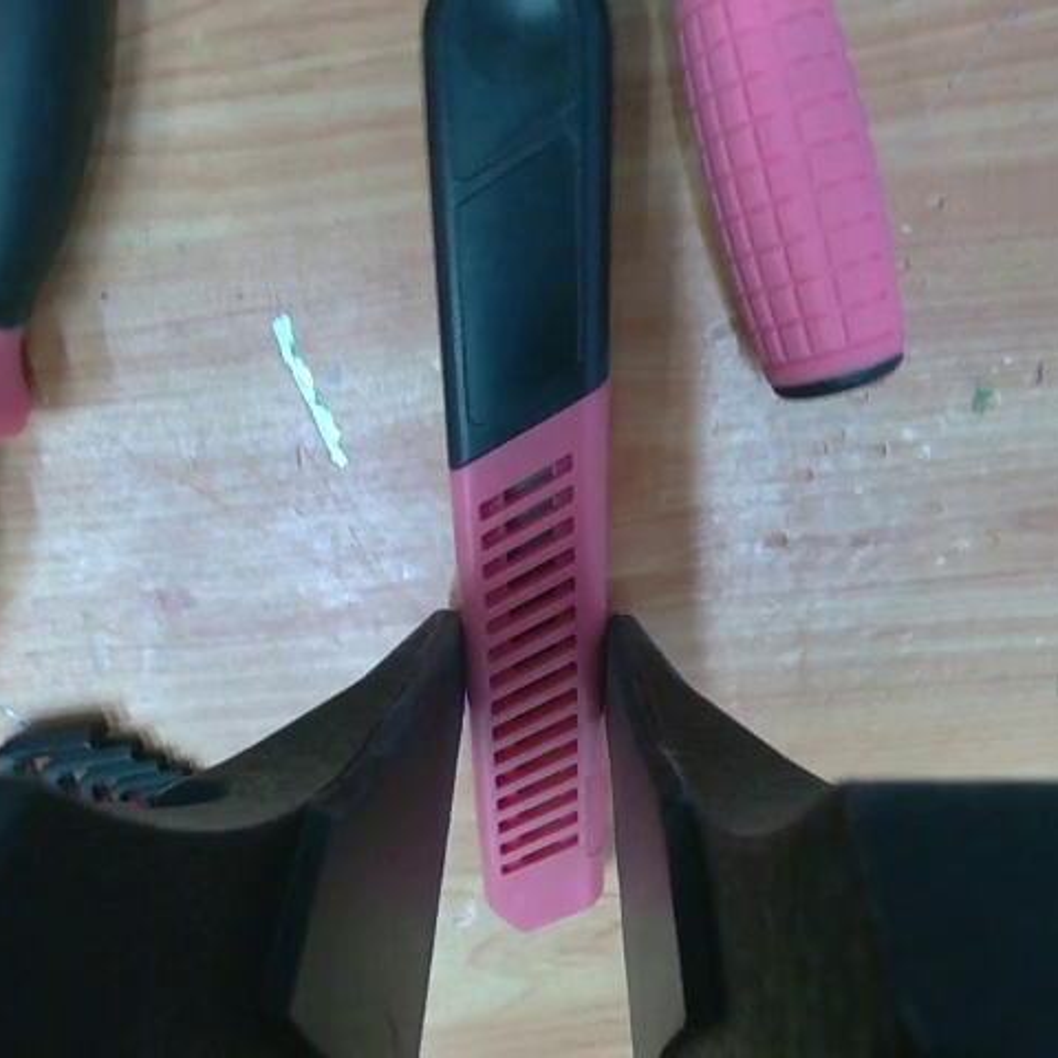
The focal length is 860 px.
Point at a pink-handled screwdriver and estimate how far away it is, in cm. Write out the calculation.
Position in the image: (770, 78)
Edges: (715, 205), (876, 171)
Size in the image = sqrt((876 - 715)**2 + (205 - 171)**2) = 165 px
Real size ~ 2.1 cm
Distance = focal length * real size / size in the image = 860 * 2.1 / 165 = 10.9 cm
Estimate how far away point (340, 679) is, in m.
0.157
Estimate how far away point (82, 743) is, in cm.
15.7
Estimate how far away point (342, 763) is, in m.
0.082
